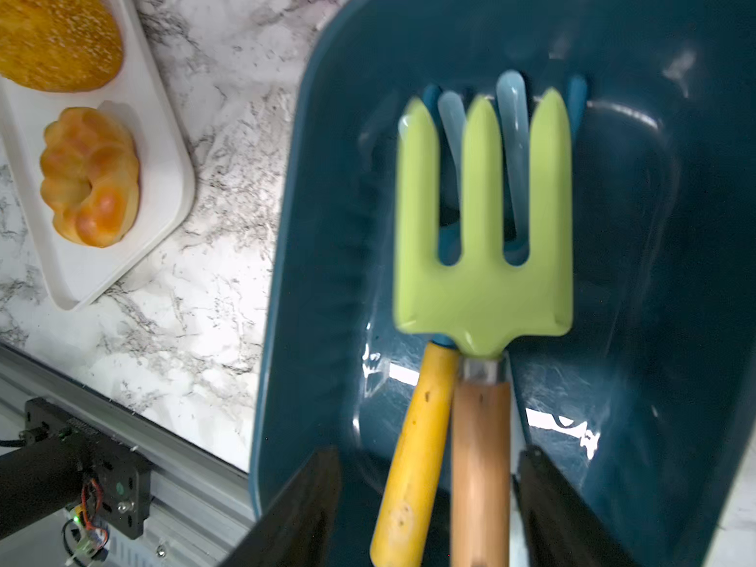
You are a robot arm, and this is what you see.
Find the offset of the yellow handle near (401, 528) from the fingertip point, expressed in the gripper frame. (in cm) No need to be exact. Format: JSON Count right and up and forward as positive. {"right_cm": -1, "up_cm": -6, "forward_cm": 2}
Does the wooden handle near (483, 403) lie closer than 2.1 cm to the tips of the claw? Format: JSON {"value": false}
